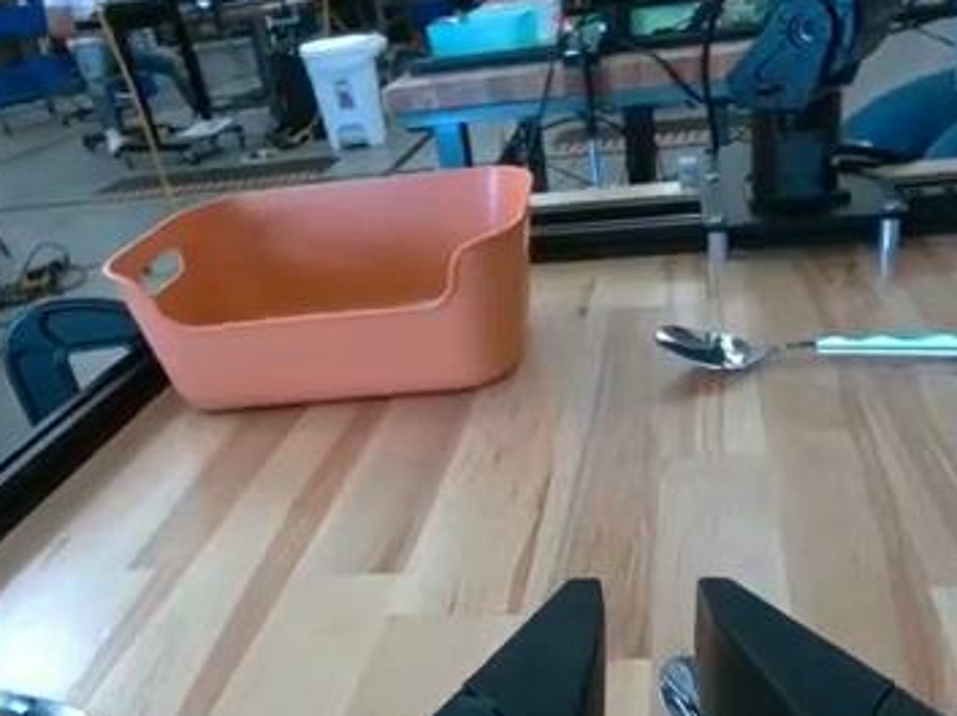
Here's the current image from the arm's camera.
Is the orange bin seen at (342, 288) less wide than 300 millimeters? Reply YES or NO.
YES
To get to the orange bin seen at (342, 288) in this view, which way must the light blue handle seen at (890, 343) slide, left or right?
left
